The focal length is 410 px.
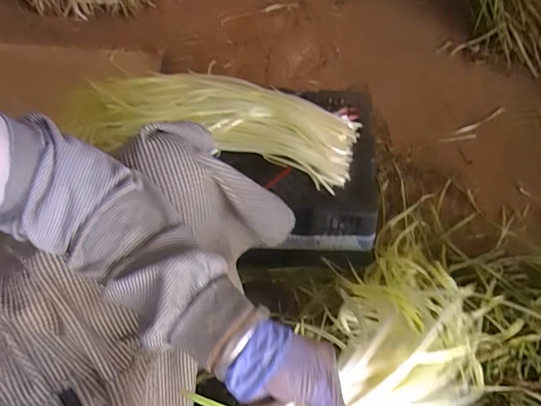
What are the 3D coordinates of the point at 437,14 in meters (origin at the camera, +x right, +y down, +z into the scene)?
(0.506, -0.571, 1.241)

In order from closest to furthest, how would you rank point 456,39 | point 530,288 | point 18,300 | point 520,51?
point 18,300
point 530,288
point 520,51
point 456,39

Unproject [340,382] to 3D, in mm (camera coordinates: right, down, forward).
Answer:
(51, 131, 299)

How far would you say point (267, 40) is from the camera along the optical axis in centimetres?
126.9

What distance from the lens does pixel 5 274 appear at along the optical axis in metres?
0.367

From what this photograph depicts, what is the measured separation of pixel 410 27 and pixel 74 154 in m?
1.221

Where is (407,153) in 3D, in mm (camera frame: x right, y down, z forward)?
(303, -109, 906)

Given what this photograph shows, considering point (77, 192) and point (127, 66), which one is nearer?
point (77, 192)

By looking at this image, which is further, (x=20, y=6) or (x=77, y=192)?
(x=20, y=6)

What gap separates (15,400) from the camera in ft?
1.130

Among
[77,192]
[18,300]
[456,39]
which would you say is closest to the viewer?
[77,192]

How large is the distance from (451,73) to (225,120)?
85.3 cm

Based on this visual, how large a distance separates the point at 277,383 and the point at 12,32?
1.472 meters

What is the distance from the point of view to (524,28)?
1.036 metres

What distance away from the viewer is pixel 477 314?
0.588 m

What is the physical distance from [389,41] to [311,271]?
0.900m

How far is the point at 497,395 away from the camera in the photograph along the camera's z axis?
0.519 meters

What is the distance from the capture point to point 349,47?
1330mm

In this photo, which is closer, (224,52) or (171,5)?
(224,52)

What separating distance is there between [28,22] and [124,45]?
0.349 m

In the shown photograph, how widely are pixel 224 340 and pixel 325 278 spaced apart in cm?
44.6

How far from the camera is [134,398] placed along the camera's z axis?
0.403 metres

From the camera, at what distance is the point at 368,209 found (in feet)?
2.026
